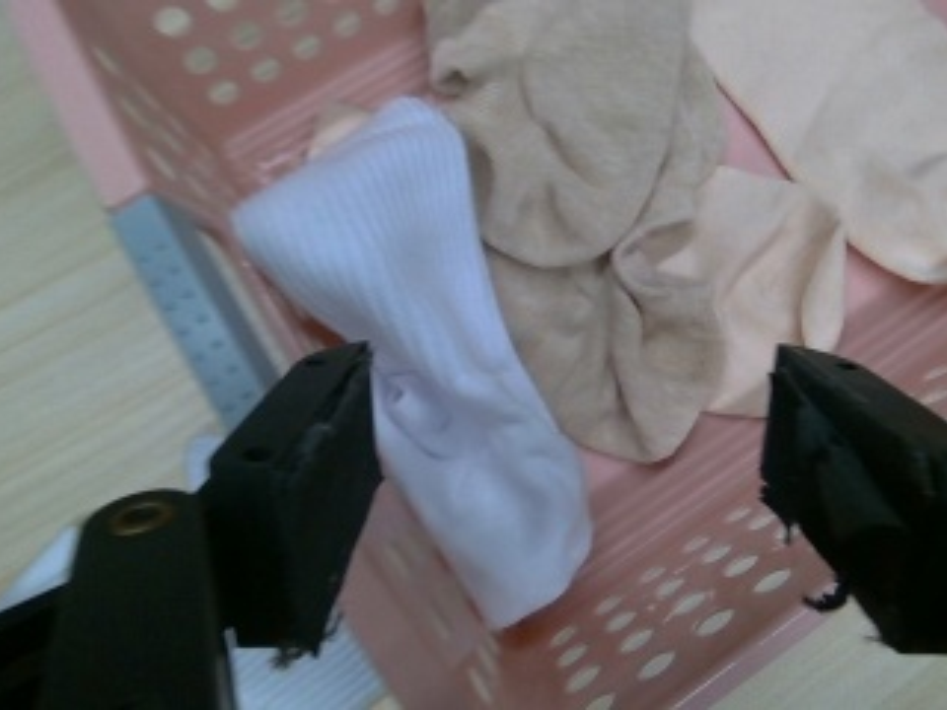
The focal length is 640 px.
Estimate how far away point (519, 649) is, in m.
0.173
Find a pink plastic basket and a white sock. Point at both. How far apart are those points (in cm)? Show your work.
Pink plastic basket: pixel (190, 81), depth ≈ 19.0 cm
White sock: pixel (359, 238), depth ≈ 16.6 cm
Offset in the image plane ≈ 7.6 cm
Depth offset = 19.0 - 16.6 = 2.4 cm
Straight-line distance = sqrt(offset in the image plane^2 + depth offset^2) = sqrt(7.6^2 + 2.4^2) = 8.0 cm
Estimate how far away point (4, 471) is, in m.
0.203
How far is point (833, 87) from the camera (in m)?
0.226
